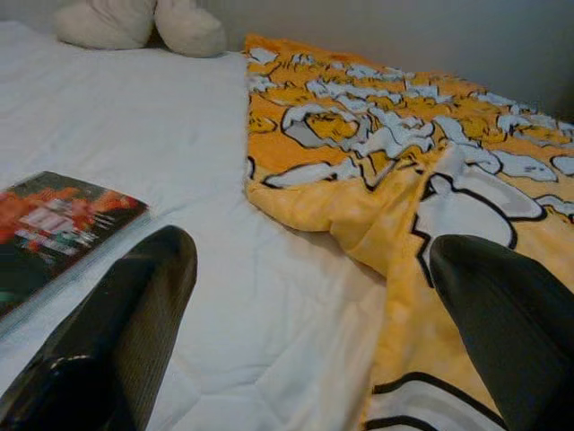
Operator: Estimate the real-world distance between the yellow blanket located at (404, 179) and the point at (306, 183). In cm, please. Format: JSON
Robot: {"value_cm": 14}
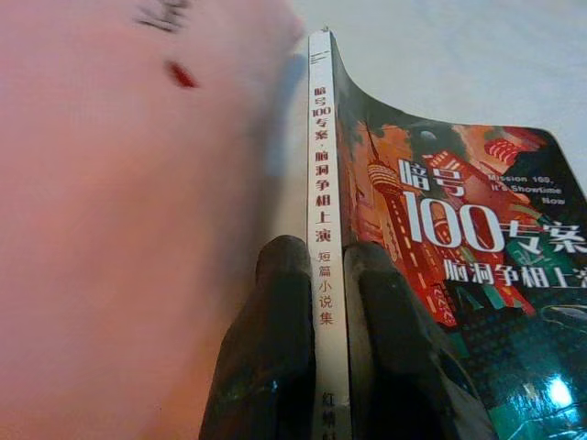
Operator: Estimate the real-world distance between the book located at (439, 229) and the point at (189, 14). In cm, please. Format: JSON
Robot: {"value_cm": 13}
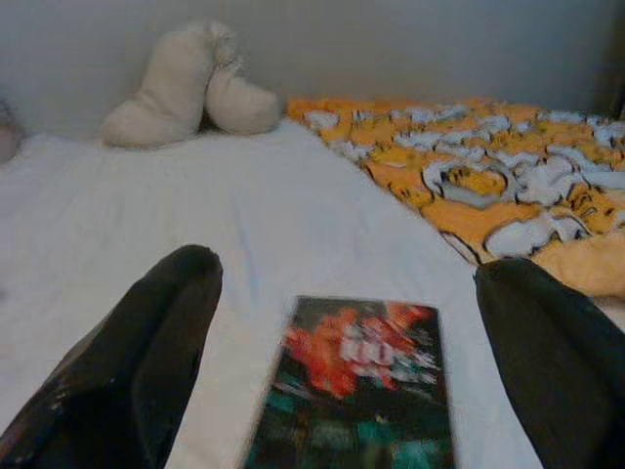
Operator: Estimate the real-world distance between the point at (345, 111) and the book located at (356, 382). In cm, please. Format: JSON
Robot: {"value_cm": 99}
